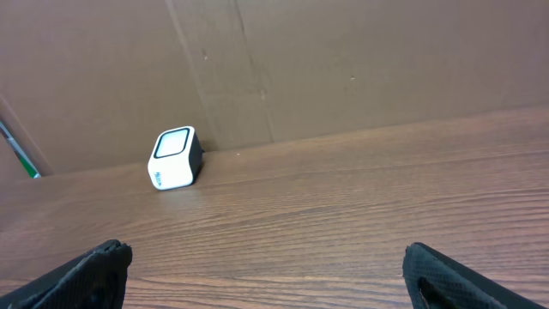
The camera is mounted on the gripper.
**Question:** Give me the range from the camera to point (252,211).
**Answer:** 43.6 centimeters

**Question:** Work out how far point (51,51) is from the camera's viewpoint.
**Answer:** 68.5 centimeters

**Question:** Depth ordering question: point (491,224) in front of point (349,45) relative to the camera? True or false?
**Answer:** true

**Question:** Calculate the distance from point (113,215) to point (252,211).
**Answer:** 29.5 centimeters

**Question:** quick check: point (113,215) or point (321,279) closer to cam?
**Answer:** point (321,279)

